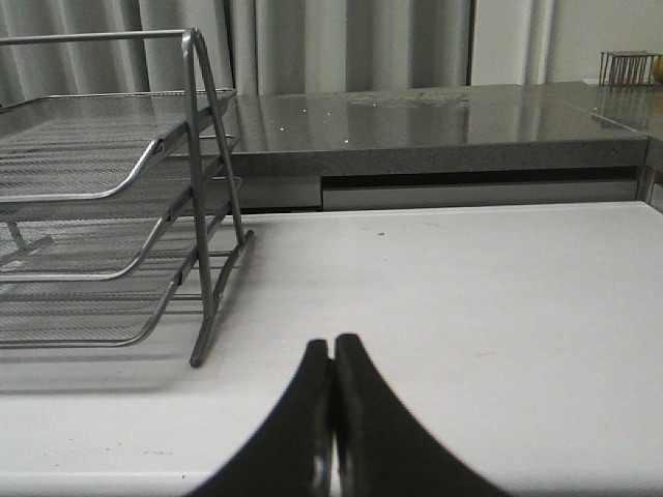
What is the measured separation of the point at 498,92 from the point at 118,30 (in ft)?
2.96

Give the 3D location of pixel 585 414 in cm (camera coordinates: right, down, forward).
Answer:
(18.4, 12.7, 36.8)

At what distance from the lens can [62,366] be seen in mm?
448

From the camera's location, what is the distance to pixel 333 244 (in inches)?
25.59

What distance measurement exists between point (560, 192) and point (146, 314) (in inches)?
22.86

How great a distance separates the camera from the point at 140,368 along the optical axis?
17.31 inches

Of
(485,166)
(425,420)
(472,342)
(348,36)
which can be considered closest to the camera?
(425,420)

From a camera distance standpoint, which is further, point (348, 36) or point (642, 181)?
point (348, 36)

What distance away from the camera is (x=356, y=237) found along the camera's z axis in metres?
0.67

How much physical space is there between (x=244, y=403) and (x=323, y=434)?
1.114 ft

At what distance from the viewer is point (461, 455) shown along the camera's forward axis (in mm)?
341

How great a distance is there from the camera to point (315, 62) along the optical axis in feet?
4.19

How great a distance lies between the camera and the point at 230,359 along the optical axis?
0.45 metres

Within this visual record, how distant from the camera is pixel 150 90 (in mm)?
1313

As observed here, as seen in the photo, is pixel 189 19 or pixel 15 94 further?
pixel 15 94

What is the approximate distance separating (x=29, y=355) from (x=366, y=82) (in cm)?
104.6

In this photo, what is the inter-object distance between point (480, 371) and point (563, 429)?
0.07 meters

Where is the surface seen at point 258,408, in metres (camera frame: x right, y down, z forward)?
(-0.053, 0.131, 0.389)

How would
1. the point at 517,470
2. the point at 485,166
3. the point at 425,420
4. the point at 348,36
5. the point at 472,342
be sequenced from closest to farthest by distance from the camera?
1. the point at 517,470
2. the point at 425,420
3. the point at 472,342
4. the point at 485,166
5. the point at 348,36

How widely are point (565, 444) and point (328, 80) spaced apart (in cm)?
108.7

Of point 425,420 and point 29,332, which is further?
point 29,332

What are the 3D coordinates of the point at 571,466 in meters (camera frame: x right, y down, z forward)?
(0.156, 0.147, 0.330)

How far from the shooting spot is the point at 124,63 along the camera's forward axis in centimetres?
127.5
